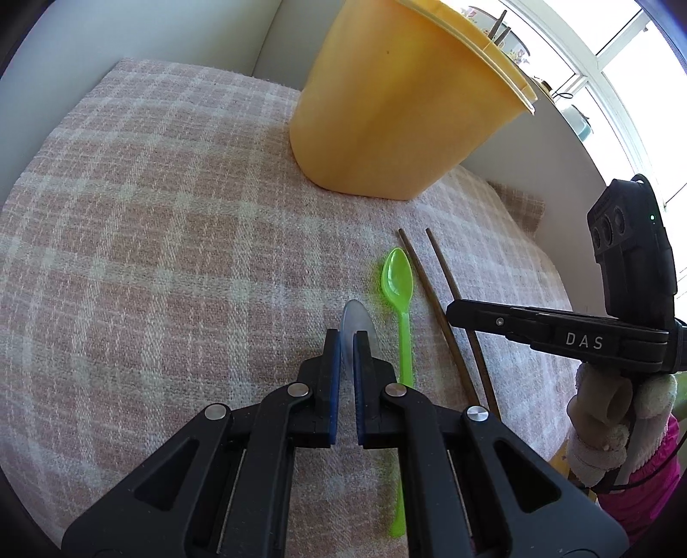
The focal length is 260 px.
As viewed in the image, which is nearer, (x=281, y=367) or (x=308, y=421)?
(x=308, y=421)

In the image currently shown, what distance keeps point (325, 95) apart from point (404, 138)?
0.174 ft

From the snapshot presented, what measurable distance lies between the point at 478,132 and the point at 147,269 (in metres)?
0.207

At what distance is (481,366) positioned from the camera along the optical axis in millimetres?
172

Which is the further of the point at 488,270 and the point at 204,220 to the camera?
the point at 488,270

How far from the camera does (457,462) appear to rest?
56 millimetres

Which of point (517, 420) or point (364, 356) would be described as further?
point (517, 420)

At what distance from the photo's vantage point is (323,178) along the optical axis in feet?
0.556

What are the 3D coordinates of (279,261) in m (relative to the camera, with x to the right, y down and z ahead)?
(-0.034, -0.005, 0.137)

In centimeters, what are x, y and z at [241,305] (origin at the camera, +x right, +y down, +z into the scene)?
(-4.8, 1.6, 11.7)

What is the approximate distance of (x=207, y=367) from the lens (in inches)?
3.77

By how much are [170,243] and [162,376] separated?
2.55 inches

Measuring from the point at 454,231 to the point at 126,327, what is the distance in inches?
10.12

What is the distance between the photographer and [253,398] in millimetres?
101

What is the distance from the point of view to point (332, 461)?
3.96 inches

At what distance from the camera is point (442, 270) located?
19.9 cm

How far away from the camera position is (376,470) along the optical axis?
0.106 metres
